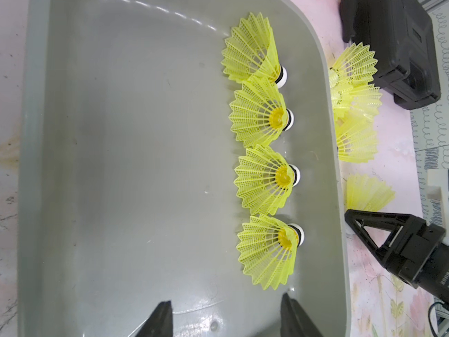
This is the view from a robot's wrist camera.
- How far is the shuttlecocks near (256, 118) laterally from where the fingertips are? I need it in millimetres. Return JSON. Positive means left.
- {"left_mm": -33}
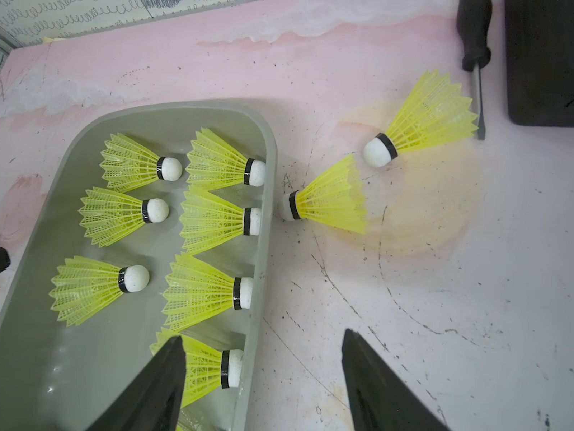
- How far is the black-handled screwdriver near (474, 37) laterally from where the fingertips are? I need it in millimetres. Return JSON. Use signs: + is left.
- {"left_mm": -202}
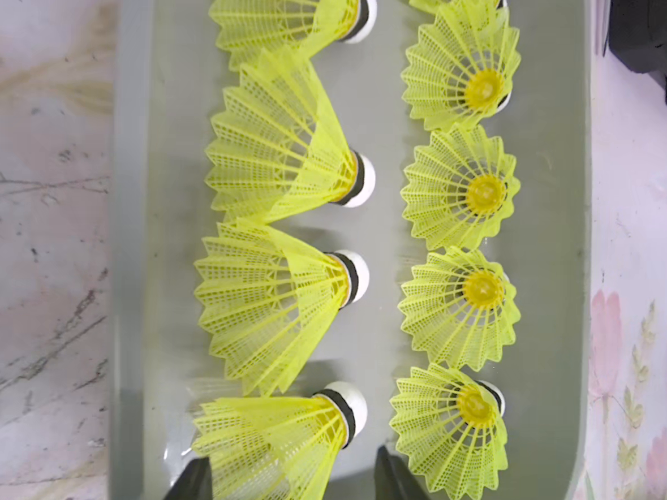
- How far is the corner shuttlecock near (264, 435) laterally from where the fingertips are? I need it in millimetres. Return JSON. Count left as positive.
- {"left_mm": 11}
